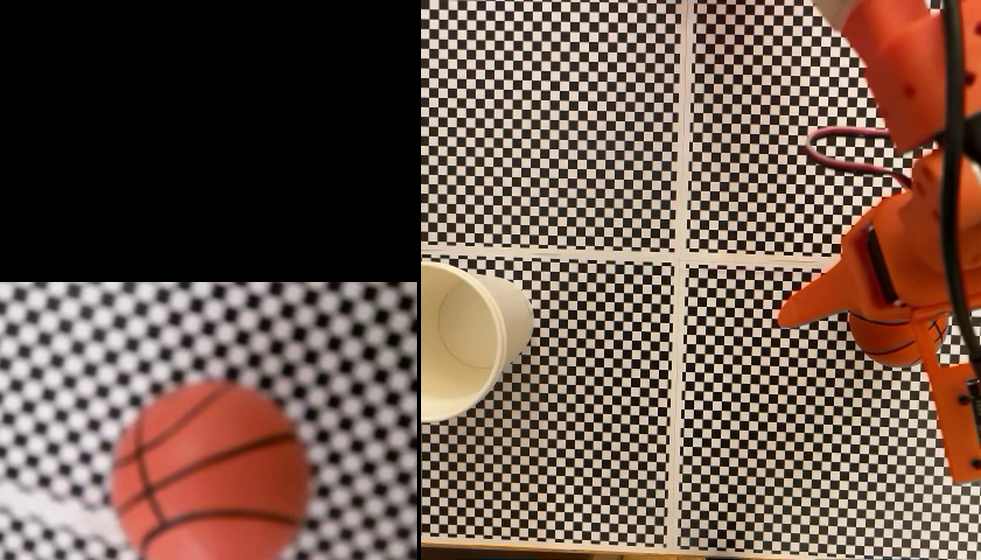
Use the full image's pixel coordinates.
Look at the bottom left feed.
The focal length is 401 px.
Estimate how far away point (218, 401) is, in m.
0.101
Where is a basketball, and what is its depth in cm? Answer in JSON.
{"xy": [213, 480], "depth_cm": 9.3}
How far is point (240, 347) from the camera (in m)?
0.147
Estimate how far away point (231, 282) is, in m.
0.144
